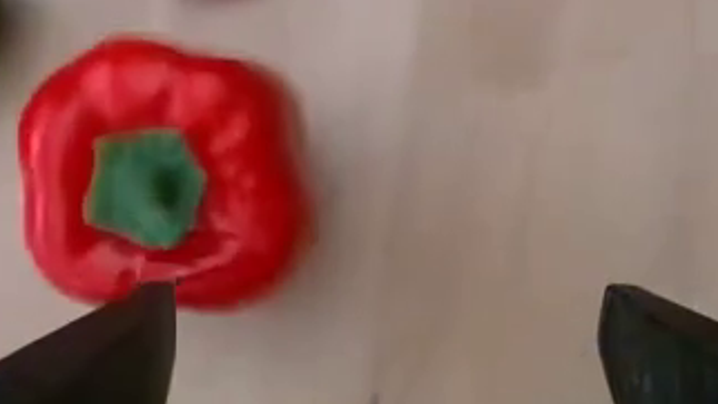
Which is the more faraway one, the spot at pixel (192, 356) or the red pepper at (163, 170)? The spot at pixel (192, 356)
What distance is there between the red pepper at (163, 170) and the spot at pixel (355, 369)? 0.107 meters
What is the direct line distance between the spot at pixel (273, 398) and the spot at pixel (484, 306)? 0.078 meters
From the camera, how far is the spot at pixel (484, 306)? 0.248 meters
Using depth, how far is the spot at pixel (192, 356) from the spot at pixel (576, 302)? 0.131 meters
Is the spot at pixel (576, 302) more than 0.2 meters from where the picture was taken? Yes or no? Yes
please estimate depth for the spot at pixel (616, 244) 0.250 meters
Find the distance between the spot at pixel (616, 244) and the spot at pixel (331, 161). 0.101 meters
